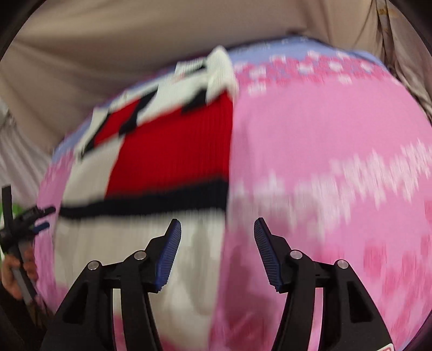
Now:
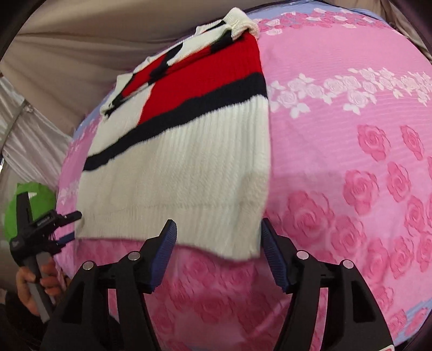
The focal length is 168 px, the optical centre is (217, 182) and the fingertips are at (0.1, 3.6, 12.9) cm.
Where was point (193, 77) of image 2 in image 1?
[160, 150]
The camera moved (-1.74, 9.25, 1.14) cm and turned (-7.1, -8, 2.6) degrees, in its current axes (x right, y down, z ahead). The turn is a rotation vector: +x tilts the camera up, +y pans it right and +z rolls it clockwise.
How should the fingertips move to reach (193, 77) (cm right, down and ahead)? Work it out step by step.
In image 1: (160, 150)
Lens distortion: too large to triangulate
Depth by eye: about 22.8 cm
Right of the camera: about -3.8 cm
Down from the camera: about -16.8 cm
From the fingertips = (right, down, depth) - fingertips = (-3.8, -16.8, 22.8) - (0.1, 3.6, 12.9) = (-3.9, -20.4, 9.9) cm
If I closed now, would that point be between the fingertips? no
